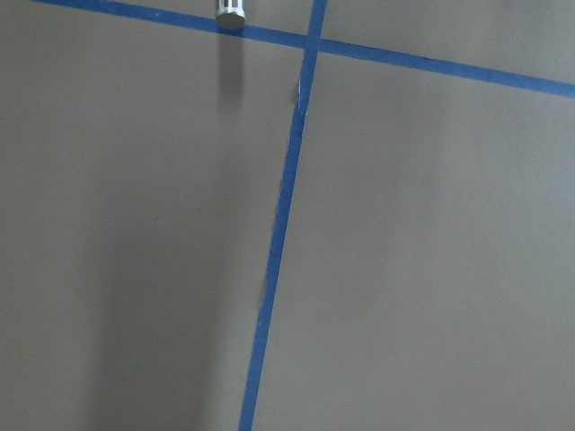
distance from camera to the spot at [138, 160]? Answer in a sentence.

Seen from the camera, the spot at [138, 160] lies at a depth of 31.2 cm.

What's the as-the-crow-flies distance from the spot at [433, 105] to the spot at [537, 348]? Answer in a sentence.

The estimated distance from the spot at [537, 348] to the spot at [433, 105] is 20.4 cm.

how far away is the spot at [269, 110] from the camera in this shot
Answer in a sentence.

The camera sees the spot at [269, 110] at a depth of 31.3 cm.

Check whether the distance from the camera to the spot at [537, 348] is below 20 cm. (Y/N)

N

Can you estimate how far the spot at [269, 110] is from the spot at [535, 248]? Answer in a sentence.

From the spot at [535, 248] to the spot at [269, 110] it is 22.9 cm.

